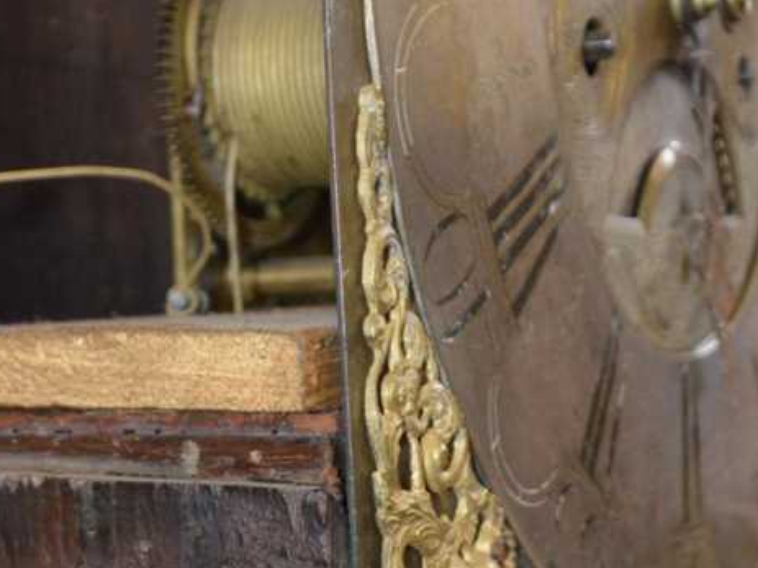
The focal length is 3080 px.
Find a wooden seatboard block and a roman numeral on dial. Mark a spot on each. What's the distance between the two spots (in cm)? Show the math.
Wooden seatboard block: pixel (103, 367), depth ≈ 59.5 cm
Roman numeral on dial: pixel (527, 223), depth ≈ 62.5 cm
Gap across the image ≈ 9.1 cm
Depth gap = 62.5 - 59.5 = 3.0 cm
Distance = √(gap across the image² + depth gap²) = √(9.1² + 3.0²) = 9.6 cm
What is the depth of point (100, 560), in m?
0.584
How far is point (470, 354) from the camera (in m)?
0.597
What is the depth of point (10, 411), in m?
0.610
